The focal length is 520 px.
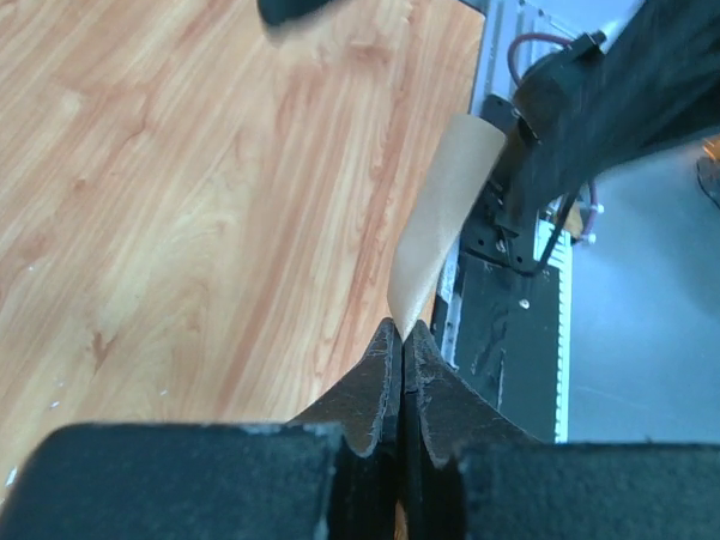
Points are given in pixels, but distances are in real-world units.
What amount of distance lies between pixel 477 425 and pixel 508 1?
694 mm

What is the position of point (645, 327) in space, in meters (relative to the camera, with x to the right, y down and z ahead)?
(0.277, 0.056, 0.478)

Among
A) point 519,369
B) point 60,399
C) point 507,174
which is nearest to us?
point 60,399

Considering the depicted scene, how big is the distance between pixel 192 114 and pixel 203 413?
0.22 m

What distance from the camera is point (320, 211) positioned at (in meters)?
0.41

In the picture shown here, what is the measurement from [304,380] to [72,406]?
0.432 ft

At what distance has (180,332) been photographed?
334 millimetres

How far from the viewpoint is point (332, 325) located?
372 mm

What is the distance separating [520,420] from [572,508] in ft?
1.27

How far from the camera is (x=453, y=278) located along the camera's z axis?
427 millimetres

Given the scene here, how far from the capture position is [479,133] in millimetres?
132

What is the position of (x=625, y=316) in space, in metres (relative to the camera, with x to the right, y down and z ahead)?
(0.256, 0.045, 0.476)

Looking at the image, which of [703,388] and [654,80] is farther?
[703,388]

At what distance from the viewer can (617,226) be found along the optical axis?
1.726ft

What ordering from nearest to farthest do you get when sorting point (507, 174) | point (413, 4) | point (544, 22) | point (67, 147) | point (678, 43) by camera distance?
point (678, 43) < point (67, 147) < point (507, 174) < point (413, 4) < point (544, 22)

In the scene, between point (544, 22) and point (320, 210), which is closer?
point (320, 210)

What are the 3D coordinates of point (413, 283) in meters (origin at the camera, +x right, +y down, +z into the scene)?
(0.014, 0.003, 0.133)

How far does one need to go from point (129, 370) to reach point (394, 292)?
23.5cm

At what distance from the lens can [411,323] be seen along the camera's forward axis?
131mm

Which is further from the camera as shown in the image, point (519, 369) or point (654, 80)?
point (519, 369)

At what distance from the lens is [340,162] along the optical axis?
436 millimetres

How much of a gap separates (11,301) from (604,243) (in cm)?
49.0

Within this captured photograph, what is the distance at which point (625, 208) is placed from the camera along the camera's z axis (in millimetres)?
545
